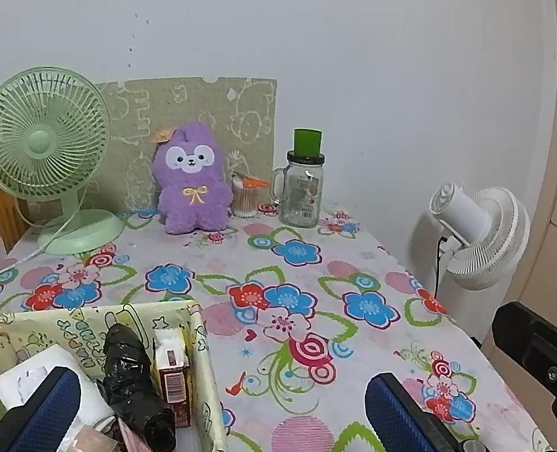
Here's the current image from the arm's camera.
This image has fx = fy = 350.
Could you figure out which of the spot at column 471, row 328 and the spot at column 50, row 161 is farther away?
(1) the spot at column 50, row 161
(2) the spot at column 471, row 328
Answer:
2
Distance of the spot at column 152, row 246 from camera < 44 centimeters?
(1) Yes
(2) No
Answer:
2
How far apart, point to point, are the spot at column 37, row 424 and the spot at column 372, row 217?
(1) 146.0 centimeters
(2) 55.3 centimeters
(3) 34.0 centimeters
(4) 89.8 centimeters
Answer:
4
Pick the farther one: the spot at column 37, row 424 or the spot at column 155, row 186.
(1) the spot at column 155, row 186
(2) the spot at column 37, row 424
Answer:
1
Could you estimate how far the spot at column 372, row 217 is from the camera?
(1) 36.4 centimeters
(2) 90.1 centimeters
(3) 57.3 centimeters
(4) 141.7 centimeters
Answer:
2
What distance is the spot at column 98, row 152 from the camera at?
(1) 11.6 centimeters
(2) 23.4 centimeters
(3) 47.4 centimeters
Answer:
3
